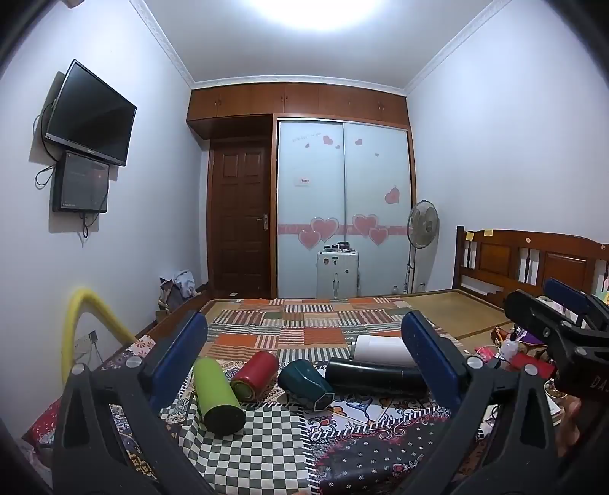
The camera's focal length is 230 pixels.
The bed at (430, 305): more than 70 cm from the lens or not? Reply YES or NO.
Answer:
YES
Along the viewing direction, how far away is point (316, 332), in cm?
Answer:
102.6
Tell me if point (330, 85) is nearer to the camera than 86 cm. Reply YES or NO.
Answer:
NO
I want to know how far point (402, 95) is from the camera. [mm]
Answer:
2181
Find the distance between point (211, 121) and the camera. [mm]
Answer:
2171
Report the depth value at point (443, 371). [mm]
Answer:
71
